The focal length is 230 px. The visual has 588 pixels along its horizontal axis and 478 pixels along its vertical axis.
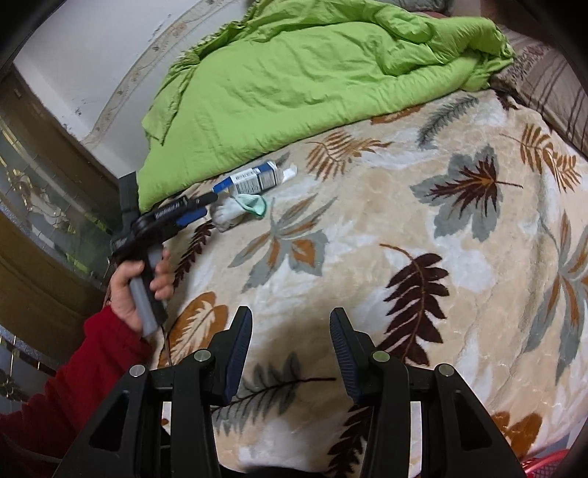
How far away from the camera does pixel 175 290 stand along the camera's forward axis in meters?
0.363

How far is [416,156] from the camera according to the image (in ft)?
0.847

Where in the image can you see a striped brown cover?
[551, 81]

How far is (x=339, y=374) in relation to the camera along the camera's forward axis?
0.165 meters

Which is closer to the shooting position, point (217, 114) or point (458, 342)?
point (458, 342)

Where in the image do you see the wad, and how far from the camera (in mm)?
[228,215], 340 mm

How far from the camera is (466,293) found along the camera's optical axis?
0.471 feet

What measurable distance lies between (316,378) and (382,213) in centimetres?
18.4

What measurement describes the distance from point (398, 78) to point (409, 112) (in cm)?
8.9

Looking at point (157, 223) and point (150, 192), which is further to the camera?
point (150, 192)

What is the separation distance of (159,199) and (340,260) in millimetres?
661

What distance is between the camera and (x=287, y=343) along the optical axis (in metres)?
0.206

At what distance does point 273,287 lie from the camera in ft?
0.847

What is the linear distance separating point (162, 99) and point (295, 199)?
0.627m

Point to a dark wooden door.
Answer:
(44, 228)

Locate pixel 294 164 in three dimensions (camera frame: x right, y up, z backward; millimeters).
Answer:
(8, 163, -390)

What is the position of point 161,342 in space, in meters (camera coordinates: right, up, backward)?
(-0.205, -0.141, -0.299)

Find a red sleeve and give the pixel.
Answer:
[92,353]

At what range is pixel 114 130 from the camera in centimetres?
78.5

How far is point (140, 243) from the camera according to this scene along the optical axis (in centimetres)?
24.3

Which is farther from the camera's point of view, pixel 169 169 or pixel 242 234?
pixel 169 169

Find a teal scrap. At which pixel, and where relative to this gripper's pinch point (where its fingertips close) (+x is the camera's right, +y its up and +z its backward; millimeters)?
(254, 206), offset (-55, 108, -202)
